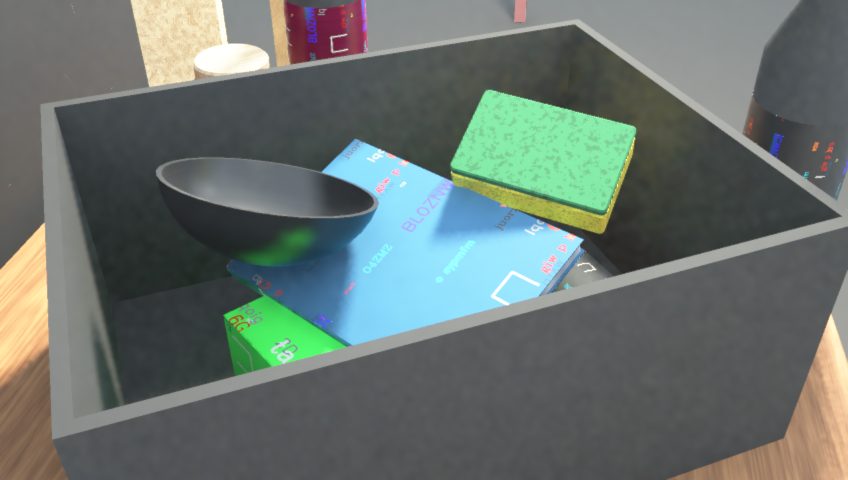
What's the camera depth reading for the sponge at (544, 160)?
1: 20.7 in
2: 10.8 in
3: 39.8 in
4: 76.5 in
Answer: 1
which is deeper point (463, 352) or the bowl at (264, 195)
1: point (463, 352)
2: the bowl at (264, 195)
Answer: 2
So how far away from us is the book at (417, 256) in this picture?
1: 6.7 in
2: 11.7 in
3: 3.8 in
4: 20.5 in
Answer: 4
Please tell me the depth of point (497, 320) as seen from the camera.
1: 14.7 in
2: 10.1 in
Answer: 1
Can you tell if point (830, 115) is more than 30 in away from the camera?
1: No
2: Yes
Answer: 1
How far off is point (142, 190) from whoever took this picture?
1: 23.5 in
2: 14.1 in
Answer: 1
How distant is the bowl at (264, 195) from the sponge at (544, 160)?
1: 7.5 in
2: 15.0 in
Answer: 1
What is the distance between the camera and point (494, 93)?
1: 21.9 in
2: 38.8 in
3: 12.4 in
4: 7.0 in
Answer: 1
